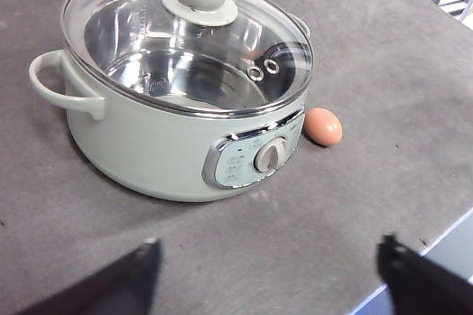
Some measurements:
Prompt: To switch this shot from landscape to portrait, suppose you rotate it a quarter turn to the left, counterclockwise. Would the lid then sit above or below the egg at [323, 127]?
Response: Below

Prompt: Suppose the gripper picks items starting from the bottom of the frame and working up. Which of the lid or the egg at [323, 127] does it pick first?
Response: The egg

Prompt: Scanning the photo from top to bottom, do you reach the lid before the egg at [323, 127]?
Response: Yes

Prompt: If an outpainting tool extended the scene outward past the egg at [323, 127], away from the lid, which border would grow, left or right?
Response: Right

